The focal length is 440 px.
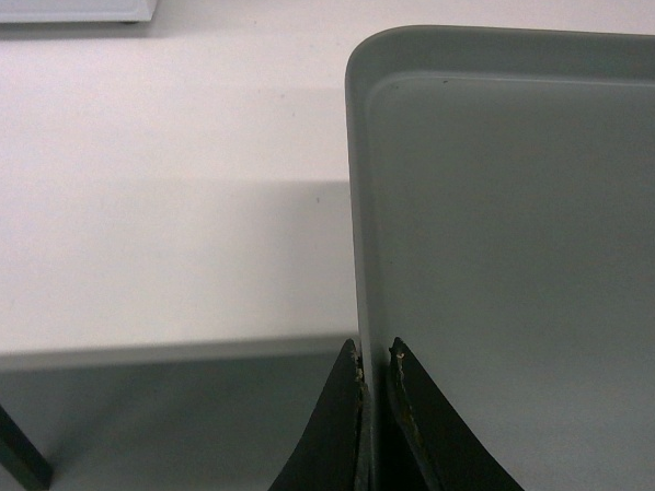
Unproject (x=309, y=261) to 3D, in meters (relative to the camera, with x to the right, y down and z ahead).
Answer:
(-0.010, 0.008, 0.228)

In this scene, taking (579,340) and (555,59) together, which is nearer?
(579,340)

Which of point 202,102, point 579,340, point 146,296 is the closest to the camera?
point 579,340

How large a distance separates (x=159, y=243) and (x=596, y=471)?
20.9cm

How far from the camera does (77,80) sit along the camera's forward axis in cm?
31.9

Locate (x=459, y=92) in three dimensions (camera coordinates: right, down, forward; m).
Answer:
(0.050, -0.058, 0.166)

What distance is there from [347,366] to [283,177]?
0.195 m

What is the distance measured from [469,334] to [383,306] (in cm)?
2.3

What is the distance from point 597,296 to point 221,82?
0.289 metres

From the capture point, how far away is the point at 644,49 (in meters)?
0.170

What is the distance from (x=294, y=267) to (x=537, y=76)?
0.137 meters

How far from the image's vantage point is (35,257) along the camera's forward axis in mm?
225

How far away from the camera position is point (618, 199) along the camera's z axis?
13.6cm

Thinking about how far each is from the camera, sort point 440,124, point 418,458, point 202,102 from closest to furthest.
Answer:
point 418,458 → point 440,124 → point 202,102

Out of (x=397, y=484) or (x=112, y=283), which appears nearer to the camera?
(x=397, y=484)

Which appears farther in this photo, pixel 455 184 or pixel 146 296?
pixel 146 296

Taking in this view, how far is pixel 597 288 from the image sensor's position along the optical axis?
0.385 ft

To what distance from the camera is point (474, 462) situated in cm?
6.3

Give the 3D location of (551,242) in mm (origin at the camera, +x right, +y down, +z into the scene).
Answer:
(64, -1, 126)

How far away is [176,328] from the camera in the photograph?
0.203 metres

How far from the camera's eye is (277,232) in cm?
23.9

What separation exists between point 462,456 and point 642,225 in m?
0.107

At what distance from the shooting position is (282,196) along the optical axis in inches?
10.06
